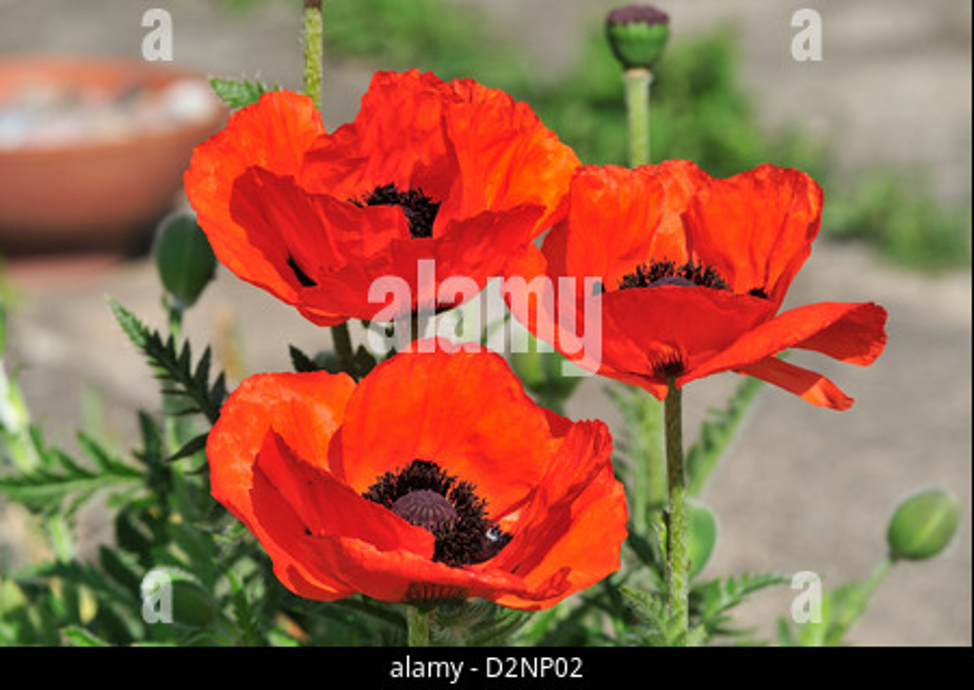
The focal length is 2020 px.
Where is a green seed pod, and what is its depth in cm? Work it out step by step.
Position in the image: (185, 258)
Opposite edges: (178, 215), (191, 306)
Span in the image = √((191 − 178)² + (306 − 215)²) = 92 px
Real span ≈ 3.3 cm
Distance = focal length × real span / span in the image = 2020 × 3.3 / 92 = 72.5 cm
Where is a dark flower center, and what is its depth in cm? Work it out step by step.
Position in the image: (440, 511)
Opposite edges: (386, 472), (498, 550)
Span in the image = √((498 − 386)² + (550 − 472)²) = 136 px
Real span ≈ 3.9 cm
Distance = focal length × real span / span in the image = 2020 × 3.9 / 136 = 57.9 cm
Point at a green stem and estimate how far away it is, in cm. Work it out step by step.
Position in the image: (676, 513)
Opposite edges: (672, 377), (680, 637)
Span in the image = √((680 − 672)² + (637 − 377)²) = 260 px
Real span ≈ 7.5 cm
Distance = focal length × real span / span in the image = 2020 × 7.5 / 260 = 58.3 cm
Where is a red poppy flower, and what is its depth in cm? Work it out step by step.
Position in the image: (420, 485)
Opposite edges: (208, 450), (624, 515)
Span in the image = √((624 − 208)² + (515 − 450)²) = 421 px
Real span ≈ 11.4 cm
Distance = focal length × real span / span in the image = 2020 × 11.4 / 421 = 54.7 cm
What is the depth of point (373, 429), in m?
0.568
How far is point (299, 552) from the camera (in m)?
0.525
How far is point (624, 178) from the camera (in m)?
0.575
